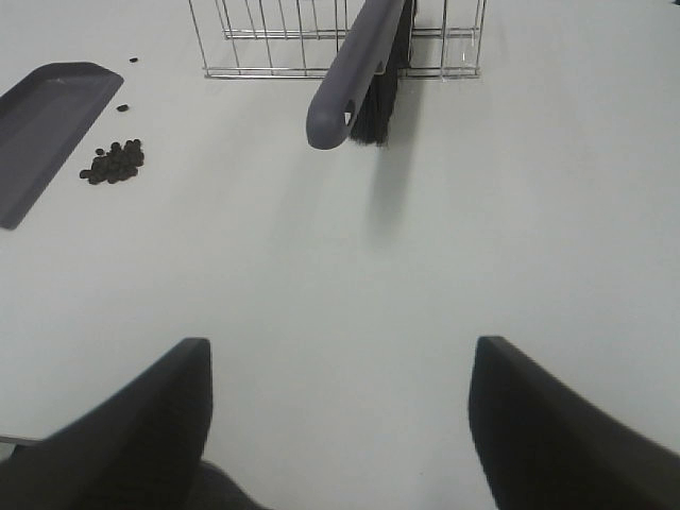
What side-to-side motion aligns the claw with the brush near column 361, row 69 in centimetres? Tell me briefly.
Estimate: 2.0 cm right.

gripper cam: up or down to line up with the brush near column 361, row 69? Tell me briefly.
Up from the camera's view.

